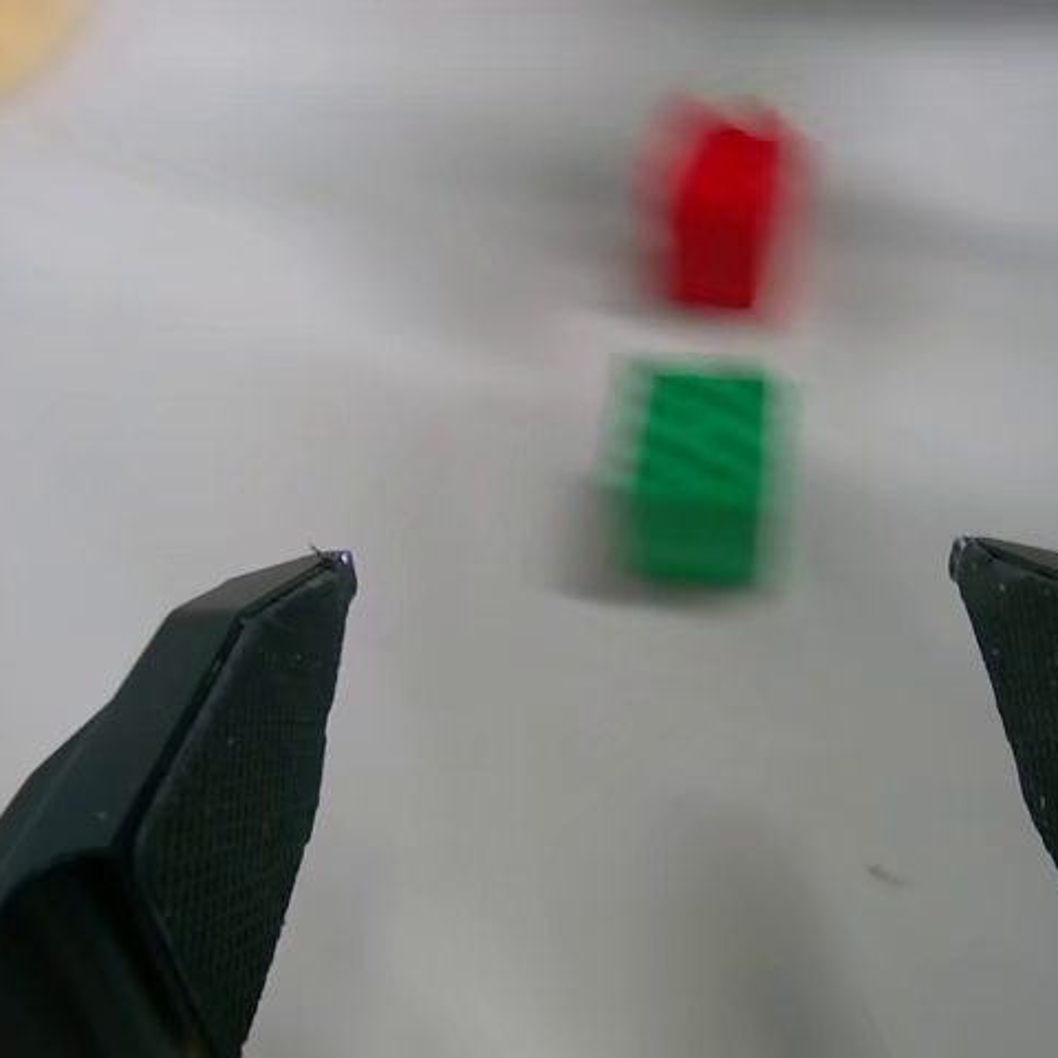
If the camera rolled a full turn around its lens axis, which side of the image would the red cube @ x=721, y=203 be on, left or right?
right
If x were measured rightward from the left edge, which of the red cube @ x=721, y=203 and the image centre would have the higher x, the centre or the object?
the object
